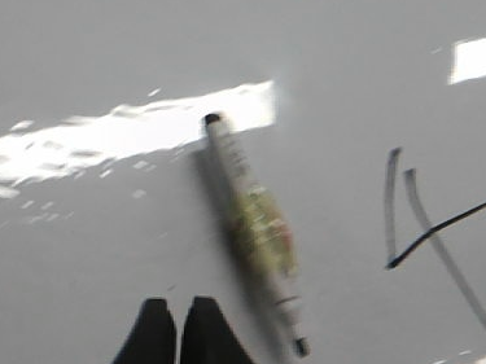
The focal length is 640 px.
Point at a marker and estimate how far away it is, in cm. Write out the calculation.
Location: (259, 227)
Edges: (236, 245), (284, 220)
Apparent size = √((284 - 236)² + (245 - 220)²) = 54 px
Real size ≈ 2.8 cm
Distance = focal length · real size / apparent size = 640 · 2.8 / 54 = 33.2 cm
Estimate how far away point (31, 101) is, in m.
0.335
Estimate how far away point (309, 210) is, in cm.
34.0
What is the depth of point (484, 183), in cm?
37.8
